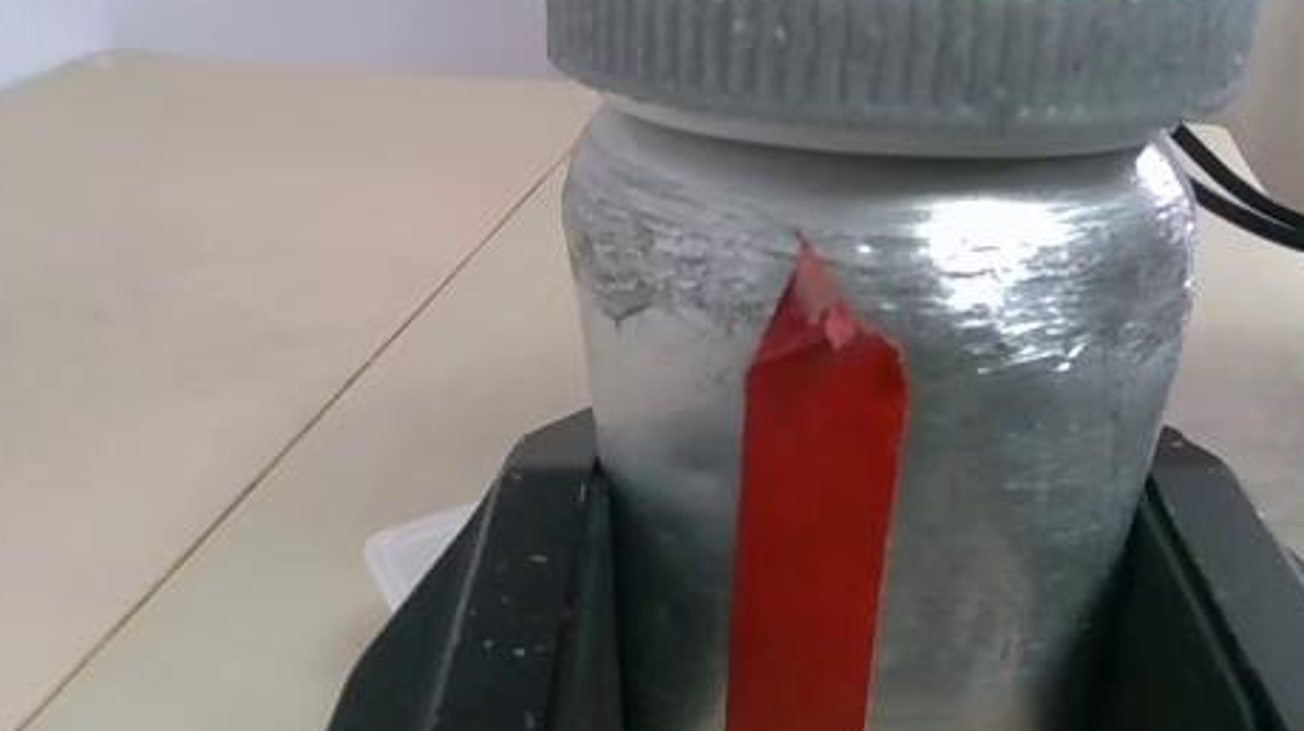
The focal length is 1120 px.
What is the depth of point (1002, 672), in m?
0.073
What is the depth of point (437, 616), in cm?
6.8
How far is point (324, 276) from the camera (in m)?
0.435
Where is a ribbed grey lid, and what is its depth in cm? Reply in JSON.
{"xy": [908, 26], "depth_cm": 5.8}
